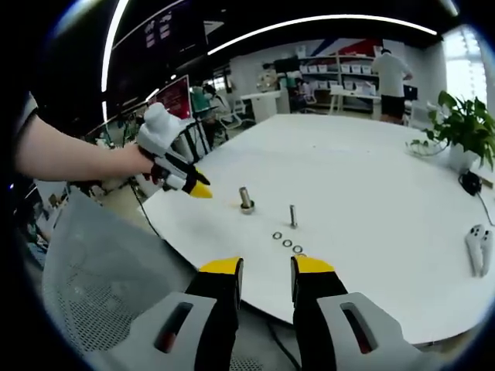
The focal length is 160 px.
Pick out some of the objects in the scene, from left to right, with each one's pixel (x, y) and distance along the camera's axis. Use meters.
1. red display screen: [175, 97], 0.675 m
2. white office chair: [232, 120], 2.471 m
3. metal bolt: [243, 191], 0.364 m
4. white desk: [265, 105], 3.129 m
5. metal bolt: [294, 224], 0.329 m
6. white desk: [376, 110], 1.962 m
7. white desk: [392, 224], 0.265 m

